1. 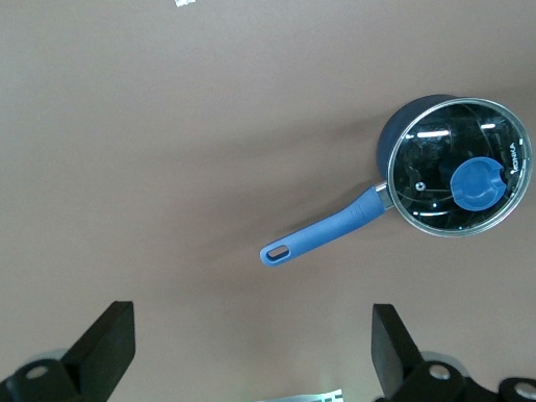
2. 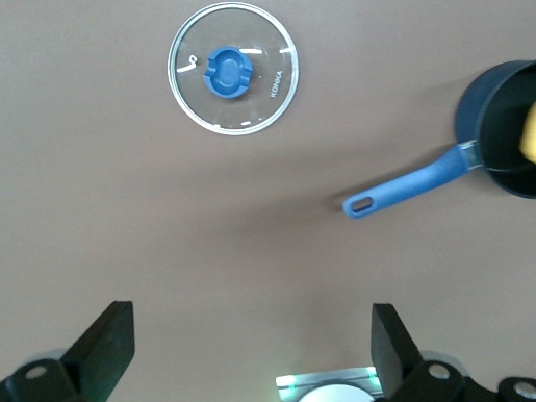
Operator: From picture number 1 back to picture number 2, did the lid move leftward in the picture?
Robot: yes
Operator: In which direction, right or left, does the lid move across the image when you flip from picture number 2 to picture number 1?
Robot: right
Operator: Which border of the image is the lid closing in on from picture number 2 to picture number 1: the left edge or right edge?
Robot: right edge
